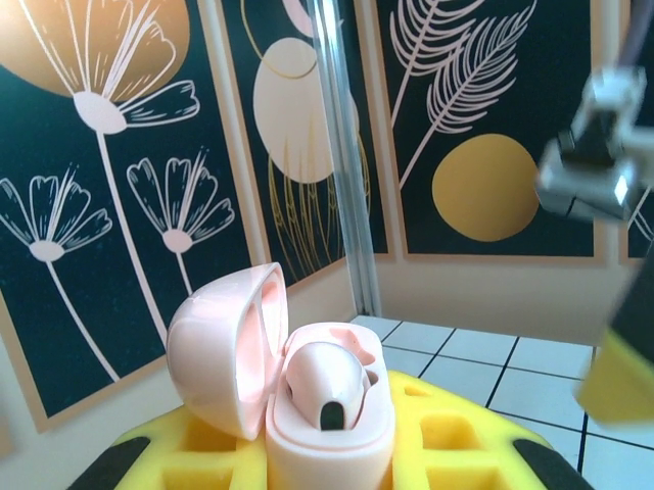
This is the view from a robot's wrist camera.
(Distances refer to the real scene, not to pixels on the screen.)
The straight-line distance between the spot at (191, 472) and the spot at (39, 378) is 44.2cm.
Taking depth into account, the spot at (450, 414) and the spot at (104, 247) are 46.5cm apart.
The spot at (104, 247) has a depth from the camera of 45.1cm.
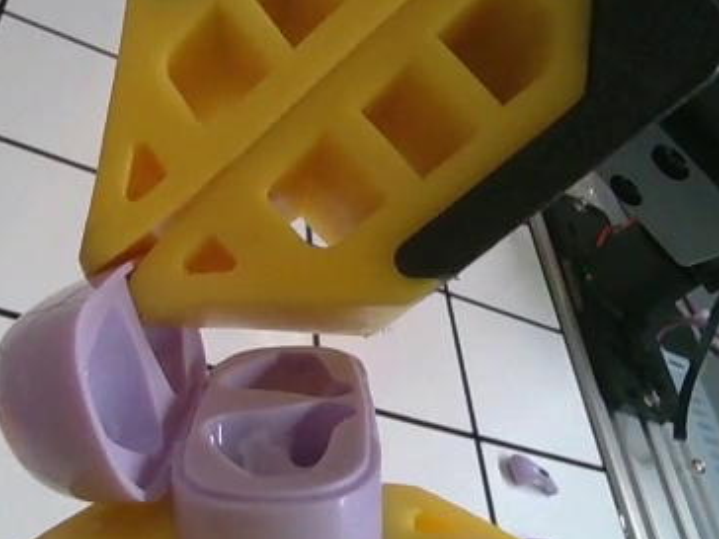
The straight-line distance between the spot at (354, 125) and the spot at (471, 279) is 44.6cm.
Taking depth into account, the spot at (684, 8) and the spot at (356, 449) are 5.3cm apart.
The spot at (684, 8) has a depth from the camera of 7.8cm.
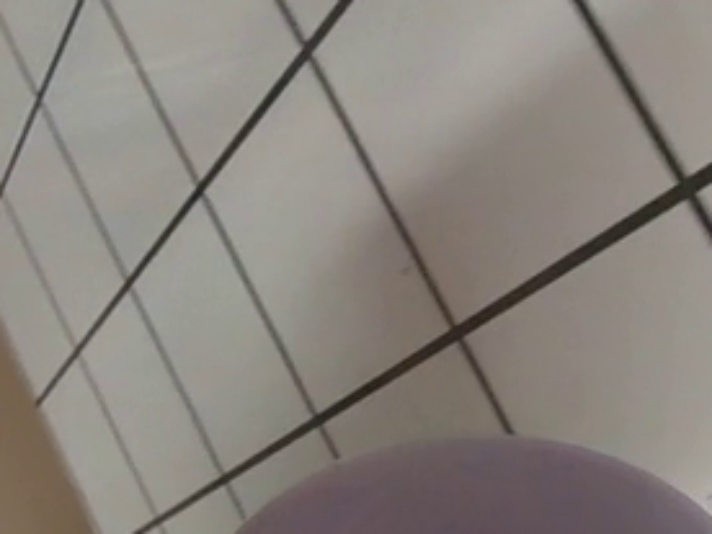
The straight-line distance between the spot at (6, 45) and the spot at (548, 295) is 34.7cm.
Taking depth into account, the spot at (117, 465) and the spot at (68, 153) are 17.9cm apart.
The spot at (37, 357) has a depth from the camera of 61.9cm.
